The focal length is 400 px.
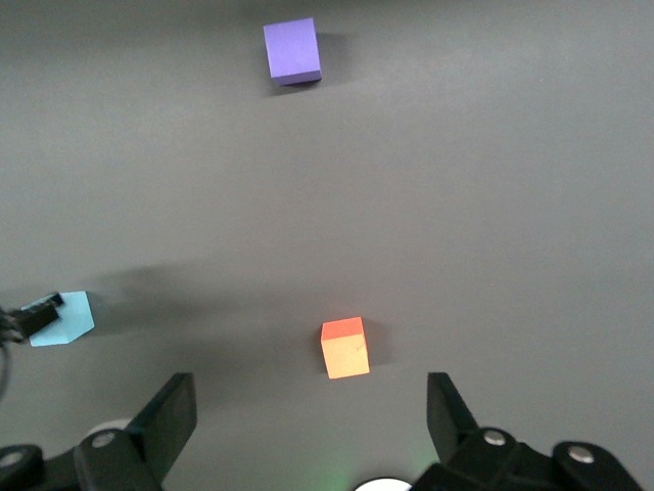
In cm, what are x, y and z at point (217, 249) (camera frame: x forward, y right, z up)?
(59.8, -17.0, -0.3)

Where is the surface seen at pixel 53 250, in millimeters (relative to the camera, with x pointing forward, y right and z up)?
(608, -429, -5)

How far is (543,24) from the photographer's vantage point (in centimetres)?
51.5

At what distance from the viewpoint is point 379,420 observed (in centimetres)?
65.6

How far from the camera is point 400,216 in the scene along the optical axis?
0.58 metres

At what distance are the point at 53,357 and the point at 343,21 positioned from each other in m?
0.69

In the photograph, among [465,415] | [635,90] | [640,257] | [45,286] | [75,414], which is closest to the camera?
[465,415]

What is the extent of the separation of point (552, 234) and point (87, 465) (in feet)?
2.04

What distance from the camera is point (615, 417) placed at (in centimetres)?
64.0

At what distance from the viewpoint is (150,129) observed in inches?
22.13

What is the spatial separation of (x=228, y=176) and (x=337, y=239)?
7.25 inches

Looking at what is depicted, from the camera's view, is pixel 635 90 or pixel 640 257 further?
pixel 640 257

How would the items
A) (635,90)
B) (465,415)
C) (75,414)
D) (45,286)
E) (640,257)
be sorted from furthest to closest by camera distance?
1. (75,414)
2. (45,286)
3. (640,257)
4. (635,90)
5. (465,415)

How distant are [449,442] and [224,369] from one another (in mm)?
580

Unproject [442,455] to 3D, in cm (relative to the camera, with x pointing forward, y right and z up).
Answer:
(12.9, 3.7, -6.8)

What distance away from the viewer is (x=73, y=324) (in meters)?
0.59

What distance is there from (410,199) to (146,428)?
19.80 inches

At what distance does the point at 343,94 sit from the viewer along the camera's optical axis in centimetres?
54.3

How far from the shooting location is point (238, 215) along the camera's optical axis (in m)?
0.59

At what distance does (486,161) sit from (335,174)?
21.4 cm

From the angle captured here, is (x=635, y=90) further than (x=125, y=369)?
No

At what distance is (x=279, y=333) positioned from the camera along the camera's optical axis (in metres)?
0.63
